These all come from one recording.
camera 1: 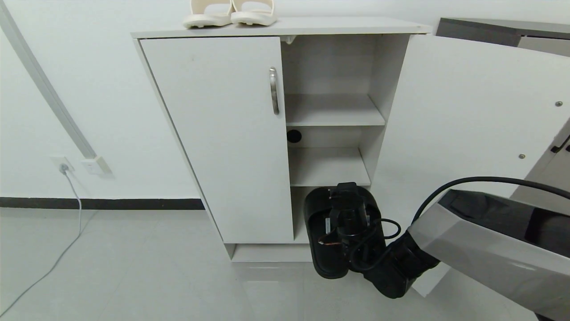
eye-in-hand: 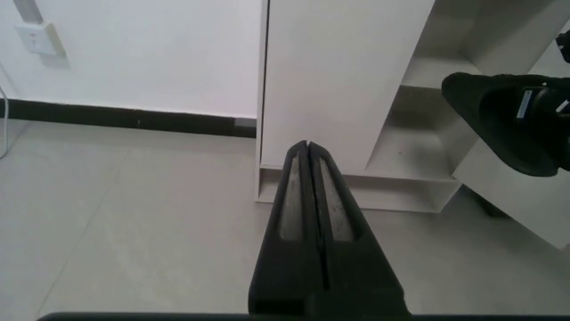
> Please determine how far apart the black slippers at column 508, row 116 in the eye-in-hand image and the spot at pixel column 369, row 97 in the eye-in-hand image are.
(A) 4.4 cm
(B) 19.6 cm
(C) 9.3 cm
(B)
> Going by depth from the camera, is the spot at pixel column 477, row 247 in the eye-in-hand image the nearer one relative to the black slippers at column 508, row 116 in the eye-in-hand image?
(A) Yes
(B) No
(B)
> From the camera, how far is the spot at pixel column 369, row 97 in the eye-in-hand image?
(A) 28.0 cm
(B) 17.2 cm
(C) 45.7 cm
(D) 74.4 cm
(C)
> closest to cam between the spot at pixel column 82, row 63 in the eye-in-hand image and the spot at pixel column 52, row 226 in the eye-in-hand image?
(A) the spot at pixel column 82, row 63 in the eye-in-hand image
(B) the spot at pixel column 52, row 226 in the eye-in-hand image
(B)
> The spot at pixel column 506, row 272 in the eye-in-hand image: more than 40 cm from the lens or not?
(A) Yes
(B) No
(A)
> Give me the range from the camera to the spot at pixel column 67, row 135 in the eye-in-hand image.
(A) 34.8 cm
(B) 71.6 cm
(B)
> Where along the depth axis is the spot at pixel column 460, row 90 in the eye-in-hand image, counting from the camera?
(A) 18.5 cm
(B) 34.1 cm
(B)
